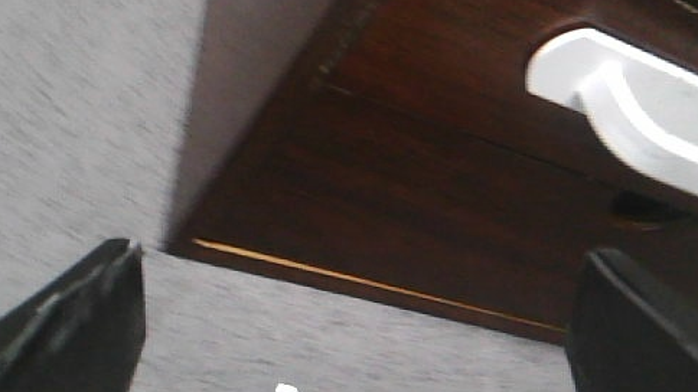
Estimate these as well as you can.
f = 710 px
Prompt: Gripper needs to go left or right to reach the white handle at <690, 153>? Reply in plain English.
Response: The lateral correction needed for the white handle at <690, 153> is to the right.

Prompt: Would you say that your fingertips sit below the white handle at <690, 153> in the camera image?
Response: Yes.

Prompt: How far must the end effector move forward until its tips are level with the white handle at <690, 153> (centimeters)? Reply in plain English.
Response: Looking down the gripper's axis, the fingertips are behind the white handle at <690, 153> by 10.8 centimeters.

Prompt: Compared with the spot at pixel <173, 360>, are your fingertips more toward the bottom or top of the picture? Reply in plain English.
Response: The fingertips are nearer the top of the picture than the spot at pixel <173, 360>.

